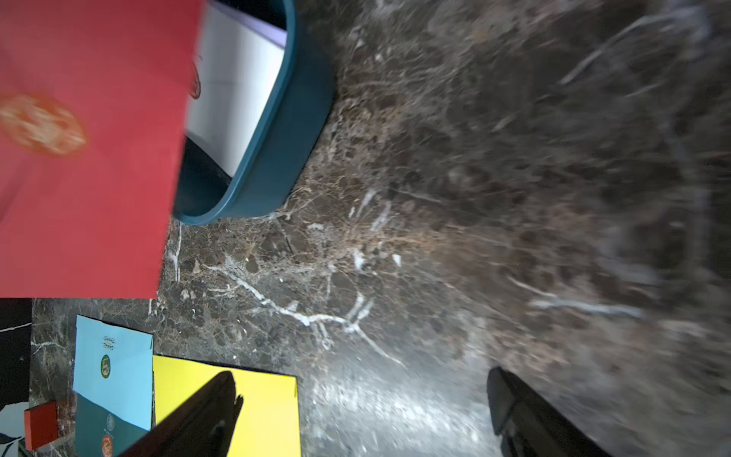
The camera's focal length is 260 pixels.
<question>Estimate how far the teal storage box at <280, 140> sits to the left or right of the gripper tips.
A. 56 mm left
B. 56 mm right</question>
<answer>A</answer>
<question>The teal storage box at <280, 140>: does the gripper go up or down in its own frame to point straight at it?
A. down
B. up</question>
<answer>B</answer>
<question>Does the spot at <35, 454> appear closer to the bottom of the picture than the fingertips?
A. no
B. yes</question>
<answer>B</answer>
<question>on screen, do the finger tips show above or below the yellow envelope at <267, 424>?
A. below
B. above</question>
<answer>B</answer>
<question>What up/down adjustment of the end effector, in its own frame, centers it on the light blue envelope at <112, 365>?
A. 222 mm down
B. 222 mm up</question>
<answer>A</answer>
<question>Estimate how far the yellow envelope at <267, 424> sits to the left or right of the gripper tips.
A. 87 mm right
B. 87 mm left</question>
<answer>B</answer>
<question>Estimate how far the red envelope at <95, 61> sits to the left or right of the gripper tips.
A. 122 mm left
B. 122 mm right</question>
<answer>A</answer>
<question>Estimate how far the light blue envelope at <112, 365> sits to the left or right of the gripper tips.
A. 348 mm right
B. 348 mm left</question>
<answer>B</answer>
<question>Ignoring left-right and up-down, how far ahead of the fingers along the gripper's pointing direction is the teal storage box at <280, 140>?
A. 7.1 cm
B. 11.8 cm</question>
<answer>B</answer>
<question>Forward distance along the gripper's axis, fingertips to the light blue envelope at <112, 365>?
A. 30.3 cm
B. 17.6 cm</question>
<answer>B</answer>
